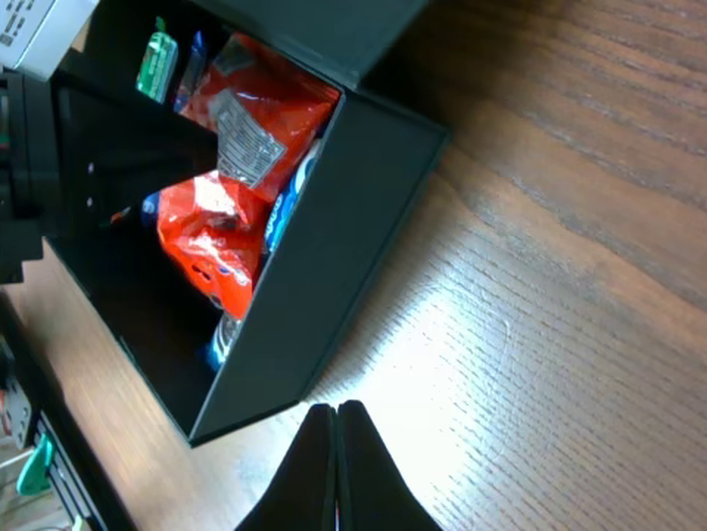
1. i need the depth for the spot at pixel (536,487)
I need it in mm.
212 millimeters, roughly.
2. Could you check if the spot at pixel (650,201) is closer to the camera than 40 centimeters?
Yes
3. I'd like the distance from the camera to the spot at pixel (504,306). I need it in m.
Maybe 0.216 meters.
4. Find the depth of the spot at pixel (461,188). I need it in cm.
Roughly 22.4 centimeters from the viewpoint.
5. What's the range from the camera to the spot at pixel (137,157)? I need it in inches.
Its depth is about 7.9 inches.
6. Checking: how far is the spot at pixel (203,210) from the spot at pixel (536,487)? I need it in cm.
I get 20.5 centimeters.
